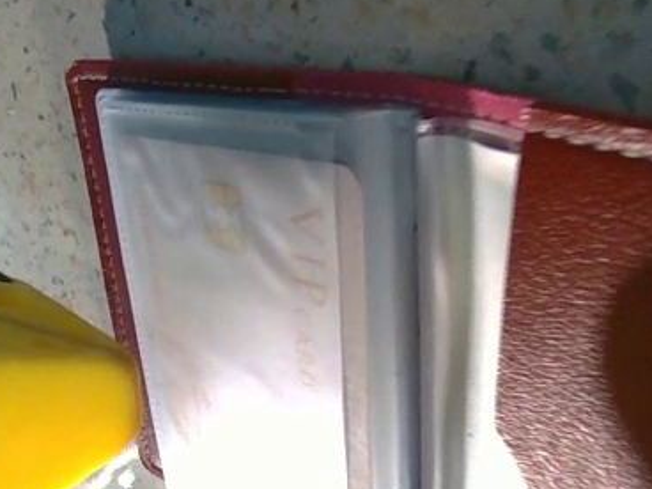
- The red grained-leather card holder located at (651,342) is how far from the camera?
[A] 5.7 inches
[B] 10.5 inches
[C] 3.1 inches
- C
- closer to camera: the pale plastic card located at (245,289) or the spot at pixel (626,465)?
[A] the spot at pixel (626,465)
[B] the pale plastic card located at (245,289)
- A
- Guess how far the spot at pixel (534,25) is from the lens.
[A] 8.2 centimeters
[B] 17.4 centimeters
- A
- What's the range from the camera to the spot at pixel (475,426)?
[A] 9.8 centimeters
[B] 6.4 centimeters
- A
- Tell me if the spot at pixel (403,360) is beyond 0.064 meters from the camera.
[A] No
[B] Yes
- B
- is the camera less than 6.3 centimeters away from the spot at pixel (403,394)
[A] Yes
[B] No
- B
